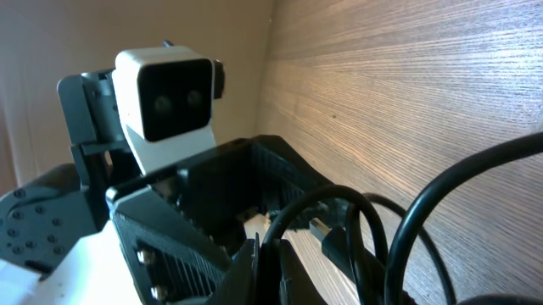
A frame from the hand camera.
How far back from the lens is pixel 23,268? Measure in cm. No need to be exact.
20 cm
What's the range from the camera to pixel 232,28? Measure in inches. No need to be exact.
27 in
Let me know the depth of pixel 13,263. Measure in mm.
198 mm
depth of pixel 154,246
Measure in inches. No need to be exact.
5 in
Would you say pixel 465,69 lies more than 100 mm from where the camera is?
yes
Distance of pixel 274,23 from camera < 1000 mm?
yes
